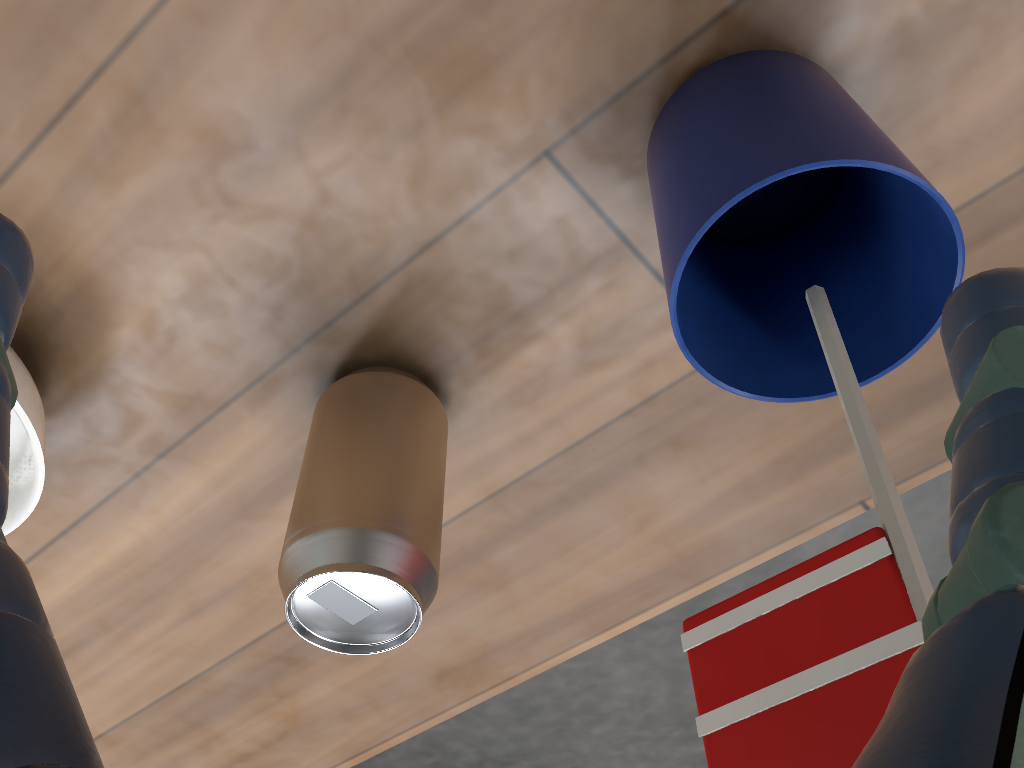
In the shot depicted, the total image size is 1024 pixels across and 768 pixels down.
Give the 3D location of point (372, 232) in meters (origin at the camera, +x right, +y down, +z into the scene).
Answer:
(-0.057, -0.062, 0.384)

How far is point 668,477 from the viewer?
18.74 inches

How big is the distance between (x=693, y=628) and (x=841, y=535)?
1717mm

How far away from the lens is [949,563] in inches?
74.19

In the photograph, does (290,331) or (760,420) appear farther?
(760,420)

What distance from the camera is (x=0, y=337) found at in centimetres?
7.8

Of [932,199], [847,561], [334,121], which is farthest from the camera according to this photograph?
[334,121]

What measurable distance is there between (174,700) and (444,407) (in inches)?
12.09

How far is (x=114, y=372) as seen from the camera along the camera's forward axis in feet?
1.407

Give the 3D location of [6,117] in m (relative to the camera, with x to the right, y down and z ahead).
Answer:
(-0.190, -0.100, 0.351)

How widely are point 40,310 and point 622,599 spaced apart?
33.7 centimetres

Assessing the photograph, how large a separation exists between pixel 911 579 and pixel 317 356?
28.7 centimetres

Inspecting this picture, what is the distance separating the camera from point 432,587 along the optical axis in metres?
0.359

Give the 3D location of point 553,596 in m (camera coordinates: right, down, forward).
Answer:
(0.024, 0.122, 0.536)

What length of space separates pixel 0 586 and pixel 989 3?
36.8cm

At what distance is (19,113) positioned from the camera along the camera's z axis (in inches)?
13.78

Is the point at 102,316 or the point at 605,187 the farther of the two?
the point at 102,316

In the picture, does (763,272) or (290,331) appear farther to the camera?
(290,331)

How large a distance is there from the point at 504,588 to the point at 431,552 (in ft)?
0.594

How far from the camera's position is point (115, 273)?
0.395m

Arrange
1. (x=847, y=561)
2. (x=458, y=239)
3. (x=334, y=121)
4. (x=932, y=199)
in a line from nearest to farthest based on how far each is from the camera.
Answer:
(x=847, y=561)
(x=932, y=199)
(x=334, y=121)
(x=458, y=239)

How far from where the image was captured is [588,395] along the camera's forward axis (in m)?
0.441

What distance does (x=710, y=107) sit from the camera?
0.313 m
